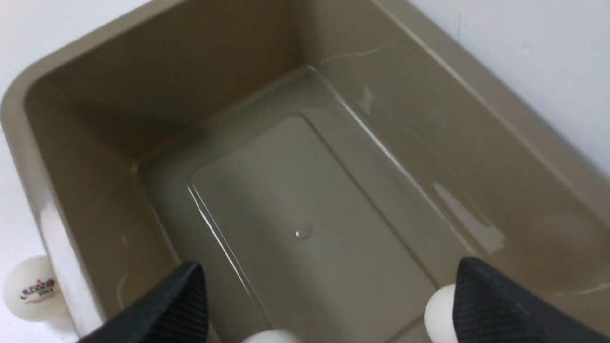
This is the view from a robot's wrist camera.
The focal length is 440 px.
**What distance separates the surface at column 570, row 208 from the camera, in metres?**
around 0.212 metres

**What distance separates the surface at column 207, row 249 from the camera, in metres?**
around 0.297 metres

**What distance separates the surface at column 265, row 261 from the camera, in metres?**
around 0.288 metres

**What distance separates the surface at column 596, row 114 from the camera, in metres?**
around 0.200 metres

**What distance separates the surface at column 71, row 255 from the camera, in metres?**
around 0.206 metres

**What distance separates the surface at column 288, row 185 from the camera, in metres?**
around 0.312 metres

